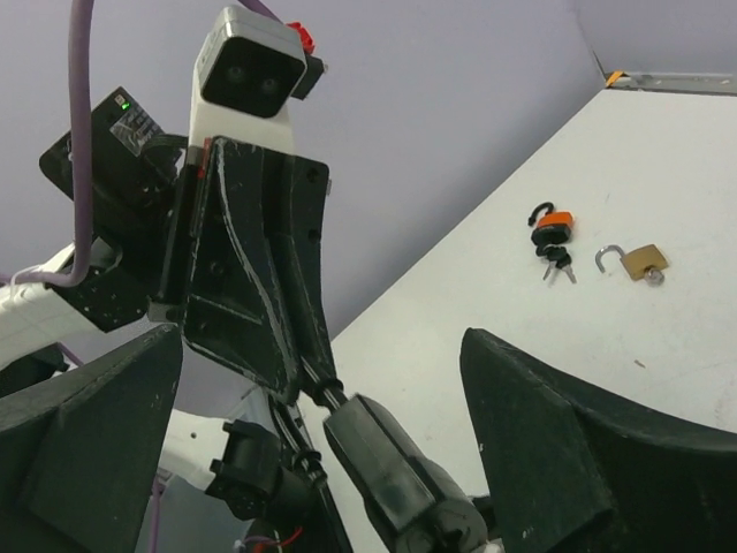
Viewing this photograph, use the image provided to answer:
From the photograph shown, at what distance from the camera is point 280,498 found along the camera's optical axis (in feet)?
1.848

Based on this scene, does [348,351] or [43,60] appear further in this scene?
[348,351]

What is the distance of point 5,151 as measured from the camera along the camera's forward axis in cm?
59.4

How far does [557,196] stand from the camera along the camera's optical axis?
0.726 m

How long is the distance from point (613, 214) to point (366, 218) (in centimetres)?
35.6

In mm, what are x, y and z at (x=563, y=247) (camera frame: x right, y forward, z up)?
(246, 652, 37)

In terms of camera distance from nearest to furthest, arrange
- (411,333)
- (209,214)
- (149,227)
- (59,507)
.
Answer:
(59,507), (209,214), (149,227), (411,333)

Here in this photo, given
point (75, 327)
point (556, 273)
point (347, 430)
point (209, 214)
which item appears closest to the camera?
point (347, 430)

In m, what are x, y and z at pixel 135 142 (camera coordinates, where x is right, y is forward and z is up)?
(-0.137, 0.283, 0.079)

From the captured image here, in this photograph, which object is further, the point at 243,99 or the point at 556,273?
the point at 556,273

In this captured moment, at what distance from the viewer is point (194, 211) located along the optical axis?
0.236 m

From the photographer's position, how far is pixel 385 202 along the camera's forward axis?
822mm

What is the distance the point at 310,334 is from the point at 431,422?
433 mm

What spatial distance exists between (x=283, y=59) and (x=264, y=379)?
0.477ft

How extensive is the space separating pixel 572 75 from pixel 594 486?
922 millimetres

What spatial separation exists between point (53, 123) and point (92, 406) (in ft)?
2.156

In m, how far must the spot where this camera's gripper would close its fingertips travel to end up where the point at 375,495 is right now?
0.051

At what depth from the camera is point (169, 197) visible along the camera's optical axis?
0.297m

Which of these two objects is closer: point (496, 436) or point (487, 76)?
point (496, 436)

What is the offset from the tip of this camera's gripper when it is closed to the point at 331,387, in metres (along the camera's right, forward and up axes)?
(0.000, 0.039, -0.024)

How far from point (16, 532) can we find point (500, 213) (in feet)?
2.518

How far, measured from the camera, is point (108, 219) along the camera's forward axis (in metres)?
0.299

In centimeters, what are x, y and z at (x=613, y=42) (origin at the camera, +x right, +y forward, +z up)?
(38.6, 81.6, 37.2)

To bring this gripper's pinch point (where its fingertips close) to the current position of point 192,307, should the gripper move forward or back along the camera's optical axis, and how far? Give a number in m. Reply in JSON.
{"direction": "forward", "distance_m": 0.085}

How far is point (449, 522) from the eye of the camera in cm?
14.8

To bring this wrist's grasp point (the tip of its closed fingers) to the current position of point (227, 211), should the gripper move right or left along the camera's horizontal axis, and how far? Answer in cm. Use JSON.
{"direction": "left", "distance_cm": 4.8}

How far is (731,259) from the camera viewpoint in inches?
19.95
